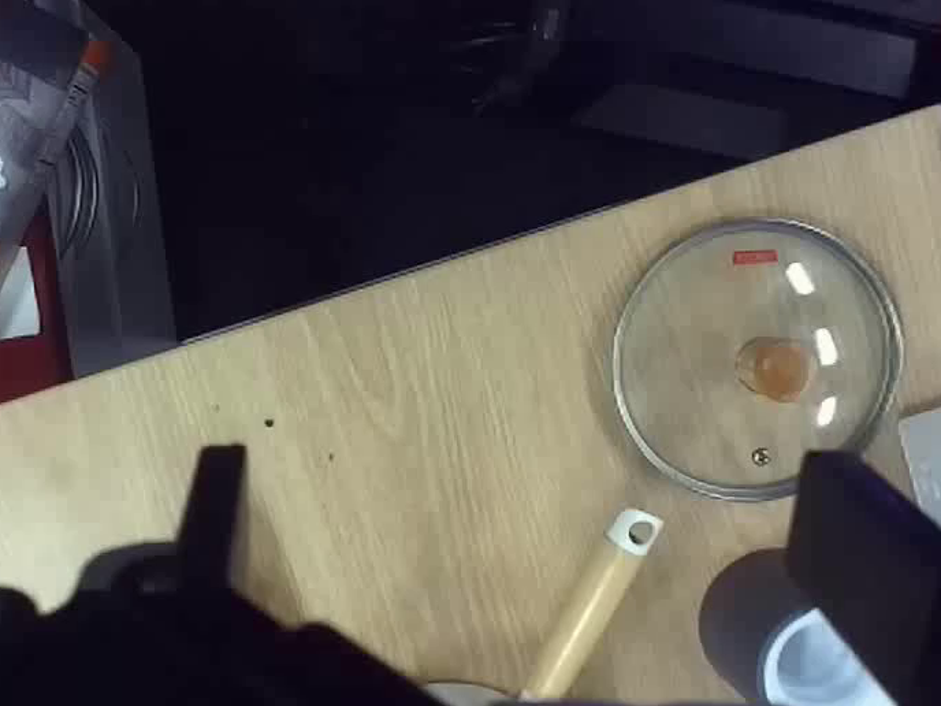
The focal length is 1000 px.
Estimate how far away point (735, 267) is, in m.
0.613
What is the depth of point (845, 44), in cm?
61.5
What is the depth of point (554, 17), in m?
0.582
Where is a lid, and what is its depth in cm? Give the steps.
Position in the image: (757, 335)
Opposite edges: (632, 435), (876, 275)
Span in pixels = sqrt((876 - 632)^2 + (435 - 275)^2) = 292 px
Real span ≈ 17.4 cm
Distance = focal length * real span / span in pixels = 1000 * 17.4 / 292 = 59.6 cm
